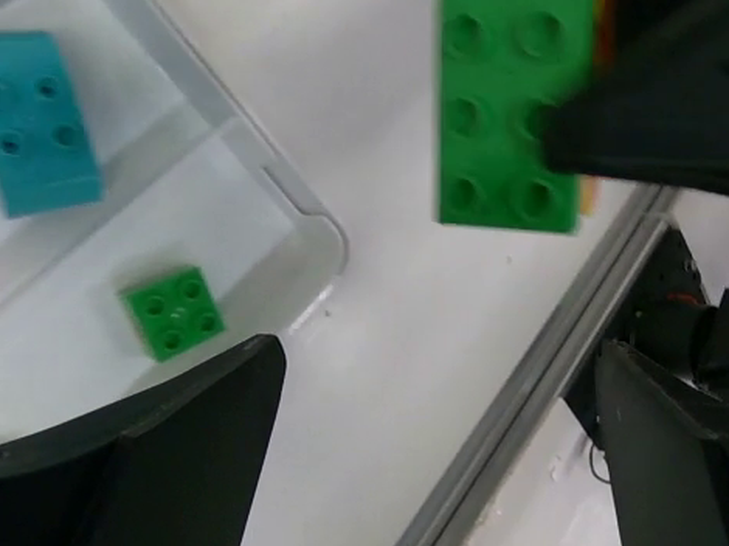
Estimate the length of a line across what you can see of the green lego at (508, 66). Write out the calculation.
Actual span ≈ 3.0 cm
Edges: (441, 64), (591, 70)
Apparent span = sqrt((591 - 441)^2 + (70 - 64)^2) = 150 px
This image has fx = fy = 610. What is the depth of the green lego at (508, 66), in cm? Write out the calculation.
Distance = focal length * actual span / apparent span = 610 * 3.0 / 150 = 12.2 cm
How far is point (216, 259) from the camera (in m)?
0.287
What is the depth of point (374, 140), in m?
0.344
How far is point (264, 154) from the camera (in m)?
0.272
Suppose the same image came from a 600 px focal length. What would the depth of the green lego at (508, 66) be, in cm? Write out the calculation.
Distance = focal length * actual span / apparent span = 600 * 3.0 / 150 = 12.0 cm
